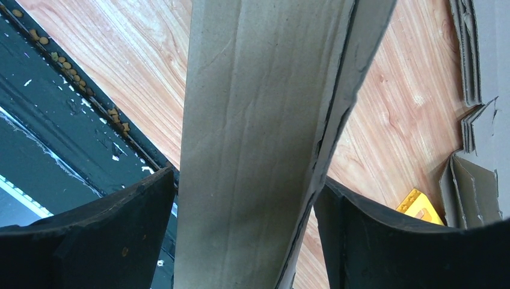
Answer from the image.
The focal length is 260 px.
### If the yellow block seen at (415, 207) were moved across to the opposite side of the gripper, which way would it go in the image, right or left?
Left.

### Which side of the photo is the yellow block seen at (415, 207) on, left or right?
Right.

